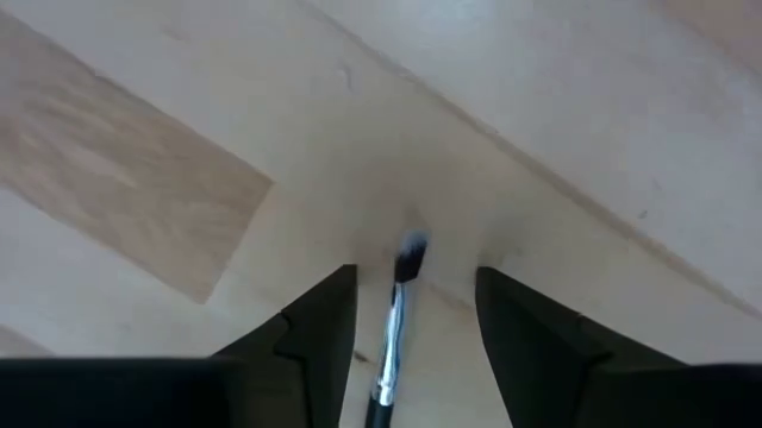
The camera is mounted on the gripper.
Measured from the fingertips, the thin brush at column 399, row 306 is 1 cm away.
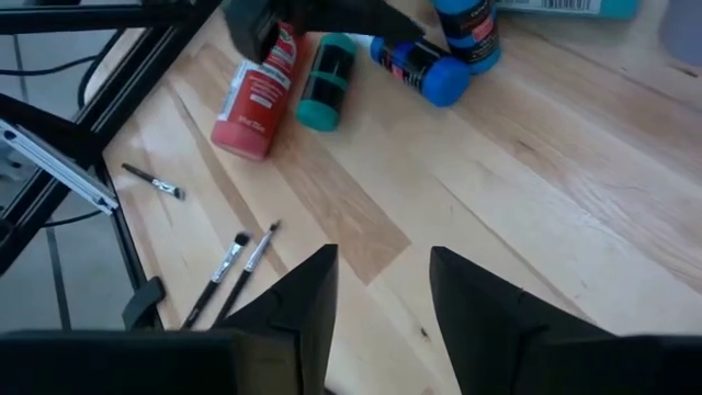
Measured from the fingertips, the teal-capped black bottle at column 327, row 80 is 21 cm away.
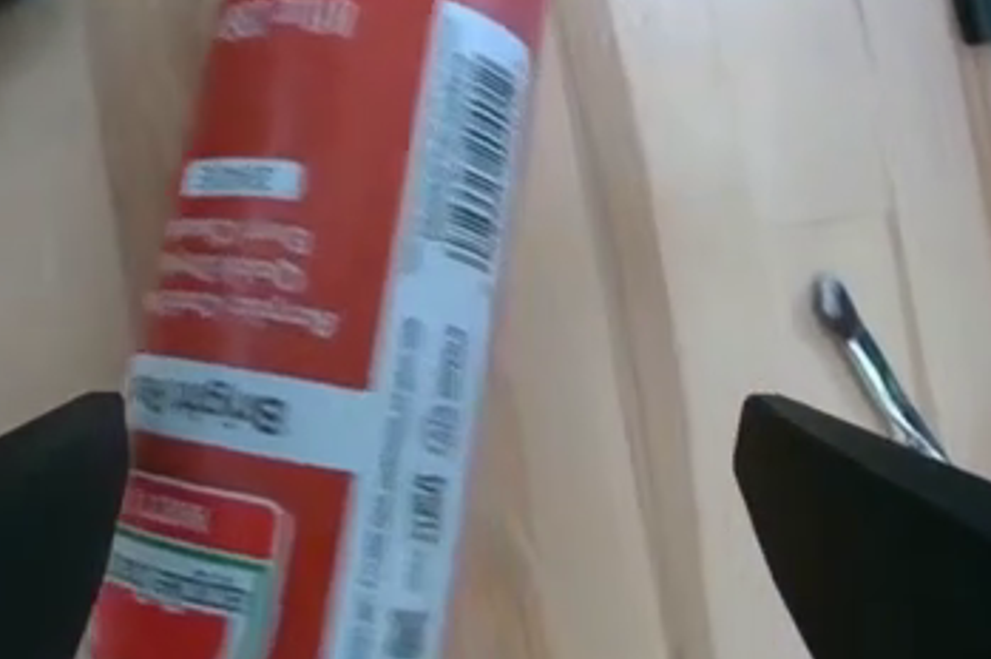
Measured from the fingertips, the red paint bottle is 2 cm away.
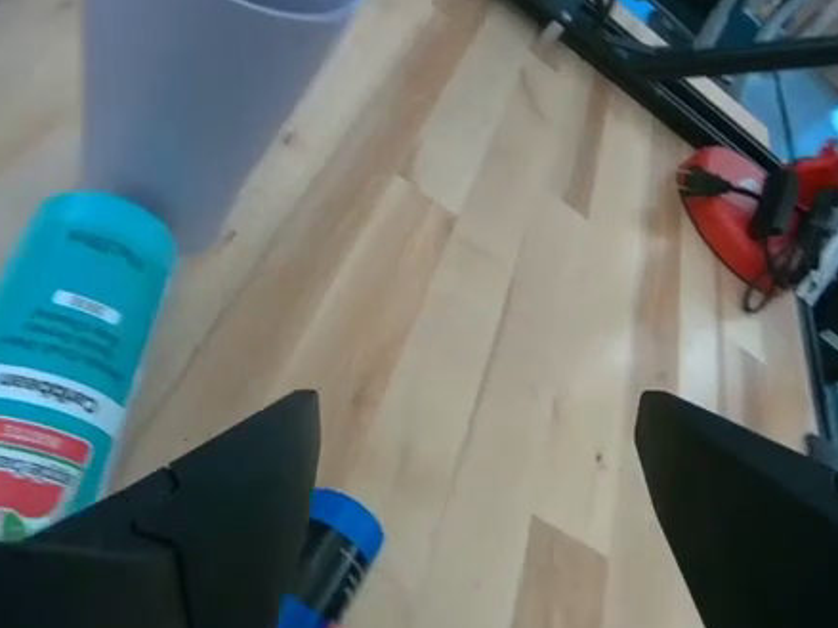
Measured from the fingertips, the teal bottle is 13 cm away.
